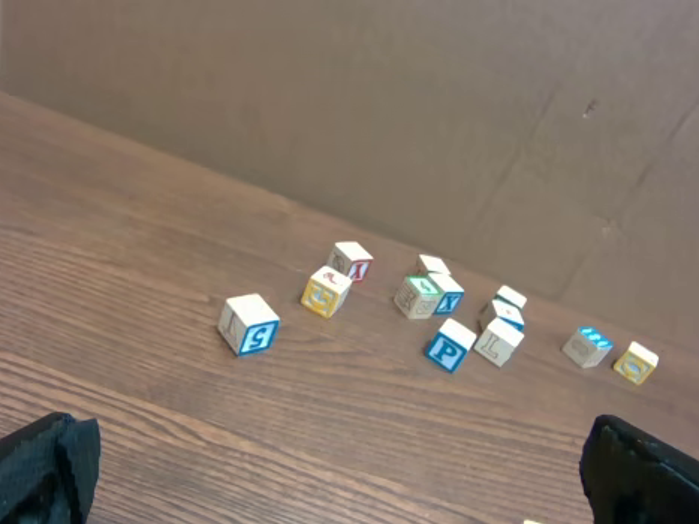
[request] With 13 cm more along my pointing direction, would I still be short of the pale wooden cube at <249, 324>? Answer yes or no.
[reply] yes
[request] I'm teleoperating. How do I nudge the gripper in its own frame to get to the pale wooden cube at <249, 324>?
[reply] 5.0 cm left / 11.1 cm down / 21.8 cm forward
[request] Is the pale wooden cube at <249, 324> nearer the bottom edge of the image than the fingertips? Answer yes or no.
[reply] no
